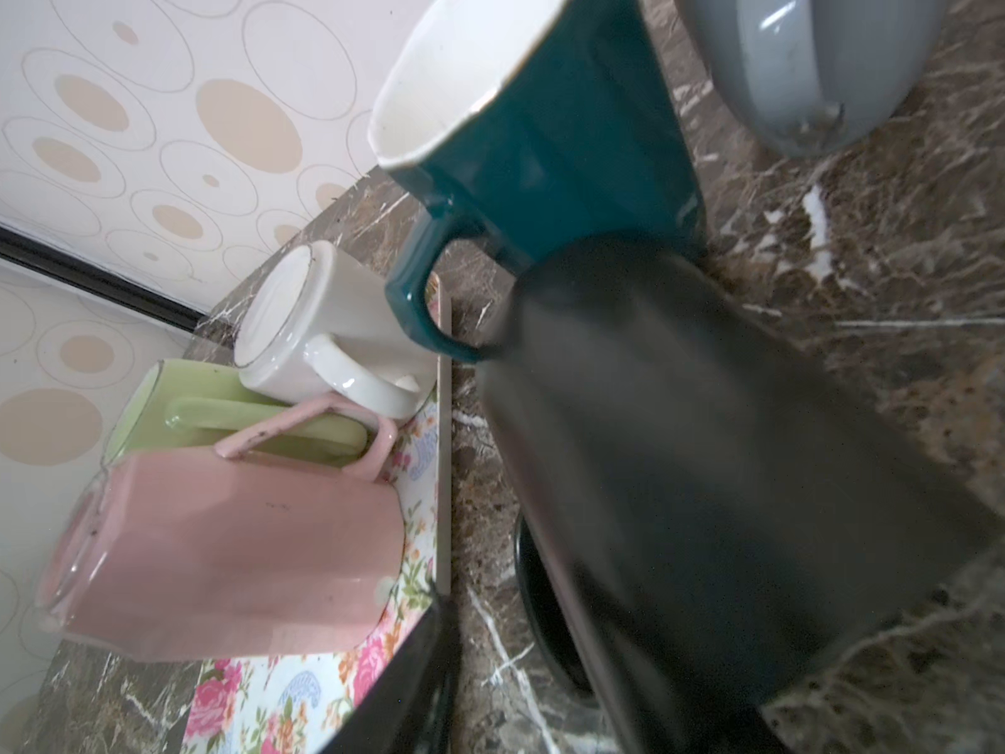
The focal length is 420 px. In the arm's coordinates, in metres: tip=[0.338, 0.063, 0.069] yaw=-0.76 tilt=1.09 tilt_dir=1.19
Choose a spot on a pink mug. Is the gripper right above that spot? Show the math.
Pink mug: at (229, 551)
Spot straight below the gripper: (659, 619)
Gap right in the picture ≈ -0.137 m
Gap up in the picture ≈ 0.020 m
Picture right, in the arm's axes = (cos(yaw), sin(yaw)) = (cos(-0.76), sin(-0.76)) = (0.725, -0.689)
Picture up, in the arm's axes = (-sin(yaw), cos(yaw)) = (0.689, 0.725)
Move = gap right × picture right + gap up × picture up = -0.137 × (0.725, -0.689) + 0.020 × (0.689, 0.725) = (-0.086, 0.109) m
Target = tip + move = (0.338, 0.063) + (-0.086, 0.109) = (0.252, 0.172) m
Distance to move = √((-0.086)² + 0.109²) = 0.139 m
Lined up (within 0.02 m)? 0.139 ≥ 0.02, so no
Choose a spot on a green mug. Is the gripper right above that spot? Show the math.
Green mug: at (191, 404)
Spot straight below the gripper: (659, 619)
Gap right in the picture ≈ -0.199 m
Gap up in the picture ≈ 0.087 m
Picture right, in the arm's axes = (cos(yaw), sin(yaw)) = (cos(-0.76), sin(-0.76)) = (0.725, -0.689)
Picture up, in the arm's axes = (-sin(yaw), cos(yaw)) = (0.689, 0.725)
Move = gap right × picture right + gap up × picture up = -0.199 × (0.725, -0.689) + 0.087 × (0.689, 0.725) = (-0.084, 0.200) m
Target = tip + move = (0.338, 0.063) + (-0.084, 0.200) = (0.254, 0.263) m
Distance to move = √((-0.084)² + 0.200²) = 0.217 m
Lined up (within 0.02 m)? 0.217 ≥ 0.02, so no
